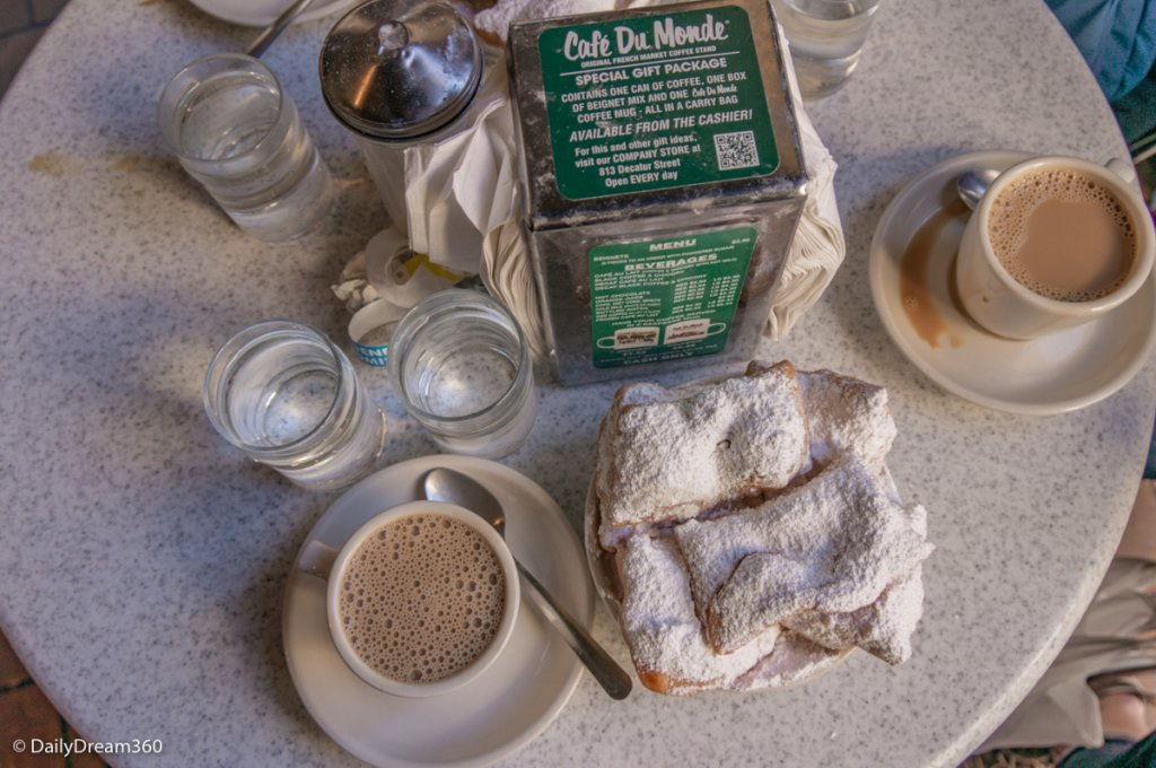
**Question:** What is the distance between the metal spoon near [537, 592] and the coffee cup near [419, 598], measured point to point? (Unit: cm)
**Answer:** 5.6 centimeters

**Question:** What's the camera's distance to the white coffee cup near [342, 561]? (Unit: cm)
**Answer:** 53.7 centimeters

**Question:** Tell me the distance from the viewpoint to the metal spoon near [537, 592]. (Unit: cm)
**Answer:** 56.3 centimeters

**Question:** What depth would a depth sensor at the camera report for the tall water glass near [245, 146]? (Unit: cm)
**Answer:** 64.8 centimeters

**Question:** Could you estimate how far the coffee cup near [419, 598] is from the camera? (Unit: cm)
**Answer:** 54.5 centimeters

